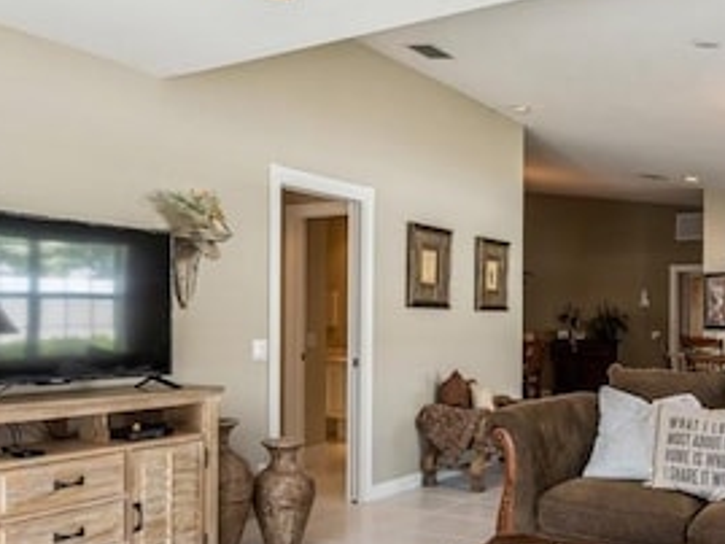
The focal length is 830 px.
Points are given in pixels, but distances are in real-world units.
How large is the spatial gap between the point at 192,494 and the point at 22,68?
1.96 m

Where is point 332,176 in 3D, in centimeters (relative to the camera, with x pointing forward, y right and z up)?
(527, -16, 58)

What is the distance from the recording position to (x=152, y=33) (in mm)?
3649

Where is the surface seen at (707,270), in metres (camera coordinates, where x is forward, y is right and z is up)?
(9.40, 4.10, 0.01)

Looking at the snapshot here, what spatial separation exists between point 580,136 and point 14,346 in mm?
4971

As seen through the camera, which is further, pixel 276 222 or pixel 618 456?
pixel 276 222

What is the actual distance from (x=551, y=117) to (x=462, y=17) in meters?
2.16

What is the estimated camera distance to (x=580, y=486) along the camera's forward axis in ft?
11.0

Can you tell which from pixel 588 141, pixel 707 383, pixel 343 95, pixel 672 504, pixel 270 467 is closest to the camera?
pixel 672 504

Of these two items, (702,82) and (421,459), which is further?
(421,459)

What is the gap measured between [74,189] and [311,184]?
156cm

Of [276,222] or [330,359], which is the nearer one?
[276,222]

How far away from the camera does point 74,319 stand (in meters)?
3.64

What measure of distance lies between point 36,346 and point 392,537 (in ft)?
7.07

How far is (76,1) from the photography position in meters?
3.34

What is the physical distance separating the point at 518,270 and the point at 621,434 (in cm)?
375

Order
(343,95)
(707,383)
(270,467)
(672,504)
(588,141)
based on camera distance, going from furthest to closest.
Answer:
(588,141), (343,95), (270,467), (707,383), (672,504)

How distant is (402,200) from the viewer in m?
5.81

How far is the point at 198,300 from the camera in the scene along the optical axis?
443cm

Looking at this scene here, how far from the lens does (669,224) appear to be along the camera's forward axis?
11.4 metres

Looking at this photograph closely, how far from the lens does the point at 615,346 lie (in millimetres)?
11128

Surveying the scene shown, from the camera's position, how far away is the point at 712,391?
3.59m

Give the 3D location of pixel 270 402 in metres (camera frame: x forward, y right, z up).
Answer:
(4.86, -0.51, -0.77)
